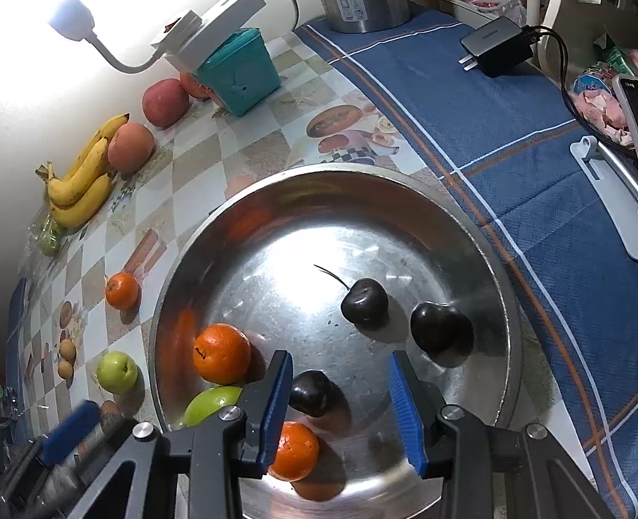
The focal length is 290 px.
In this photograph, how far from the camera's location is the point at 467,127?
0.207m

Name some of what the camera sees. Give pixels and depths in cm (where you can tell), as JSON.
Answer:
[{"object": "dark fruits", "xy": [365, 306], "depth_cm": 15.9}, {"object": "lamp", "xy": [70, 17]}]

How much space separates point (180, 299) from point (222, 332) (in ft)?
0.188

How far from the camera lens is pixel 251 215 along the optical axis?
0.690 ft

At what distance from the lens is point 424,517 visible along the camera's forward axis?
94mm

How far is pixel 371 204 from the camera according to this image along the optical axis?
0.186 meters

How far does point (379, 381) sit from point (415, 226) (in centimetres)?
9.7

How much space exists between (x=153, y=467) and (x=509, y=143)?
28.2 cm

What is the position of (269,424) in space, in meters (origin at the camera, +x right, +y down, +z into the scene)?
(-0.015, 0.047, 0.075)

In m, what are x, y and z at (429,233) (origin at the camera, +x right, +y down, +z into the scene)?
(0.066, -0.016, 0.166)

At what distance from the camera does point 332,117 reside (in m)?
0.253

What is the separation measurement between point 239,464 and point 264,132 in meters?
0.285

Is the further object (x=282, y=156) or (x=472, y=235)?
(x=282, y=156)

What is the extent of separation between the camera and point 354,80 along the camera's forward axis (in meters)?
0.271

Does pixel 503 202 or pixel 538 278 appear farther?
pixel 503 202

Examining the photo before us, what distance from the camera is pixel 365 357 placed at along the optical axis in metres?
0.168

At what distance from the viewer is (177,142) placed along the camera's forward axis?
336 mm

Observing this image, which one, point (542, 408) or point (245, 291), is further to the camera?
point (245, 291)
